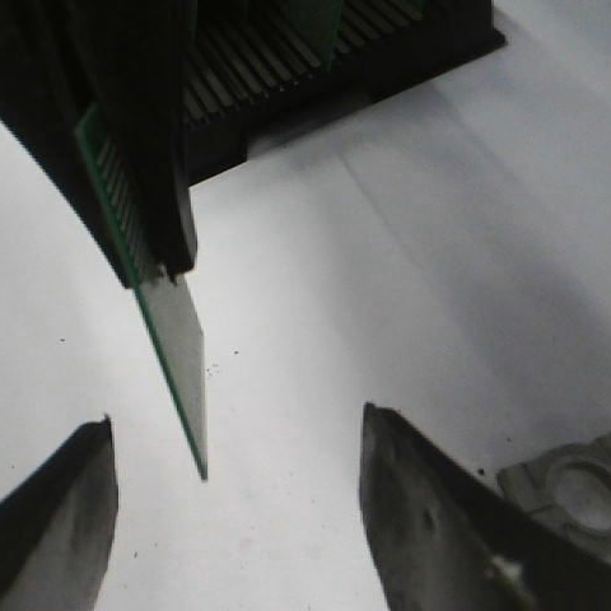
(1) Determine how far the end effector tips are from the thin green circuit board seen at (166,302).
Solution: 0.042 m
